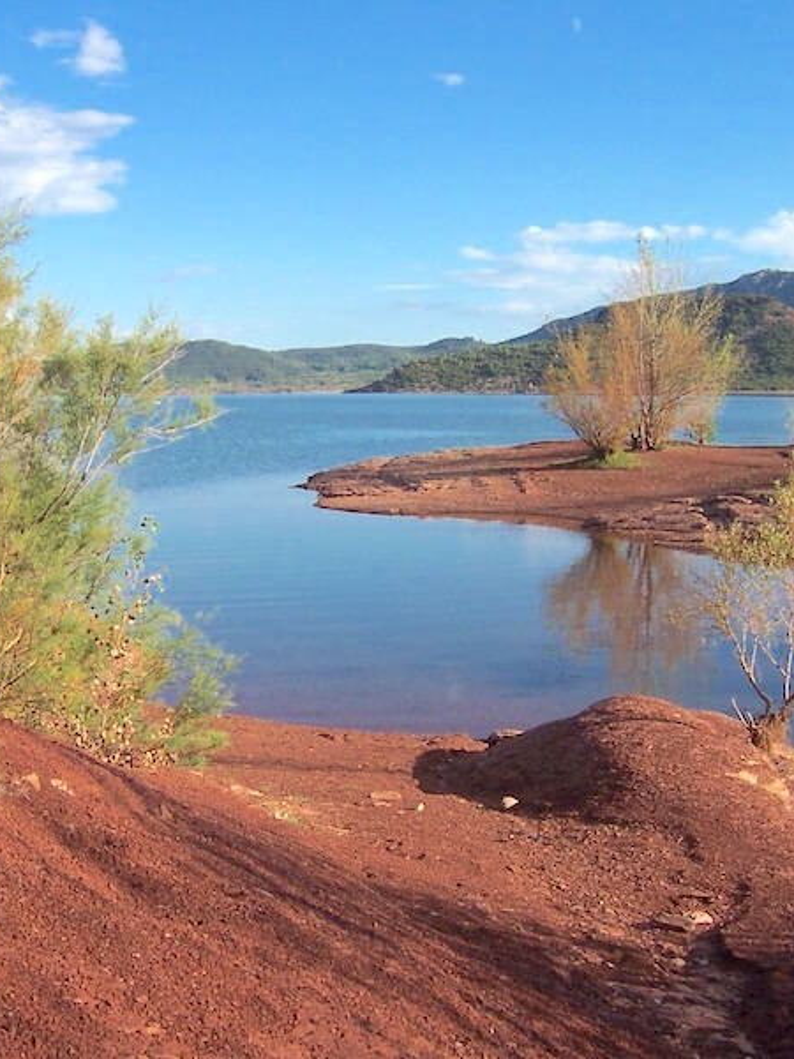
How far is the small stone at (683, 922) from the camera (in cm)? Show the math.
Edges: (654, 925), (714, 918)
Real size ≈ 39.6 cm
Apparent size = √((714 - 654)² + (925 - 918)²) = 60 px
Focal length ≈ 1160 px
Distance = focal length · real size / apparent size = 1160 · 39.6 / 60 = 765.6 cm
